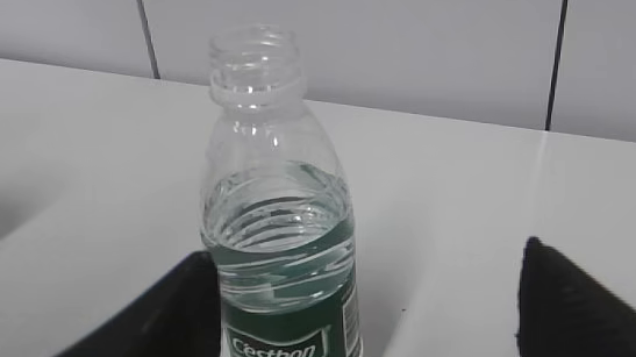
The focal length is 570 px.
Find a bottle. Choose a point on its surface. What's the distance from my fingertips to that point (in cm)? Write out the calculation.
Where the fingertips would meet: pixel (369, 277), depth ≈ 12.1 cm
Bottle: pixel (281, 285), depth ≈ 21.0 cm
Ahead = object depth − fingertip depth = 21.0 − 12.1 = 8.9 cm
Right of the fingertips ≈ -3.3 cm
Down from the fingertips ≈ 2.1 cm
Total distance = √(ahead² + right² + down²) = √(8.9² + (-3.3)² + 2.1²) = 9.7 cm
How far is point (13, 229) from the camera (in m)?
0.391
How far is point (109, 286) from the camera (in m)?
0.340
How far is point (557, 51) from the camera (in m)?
0.454
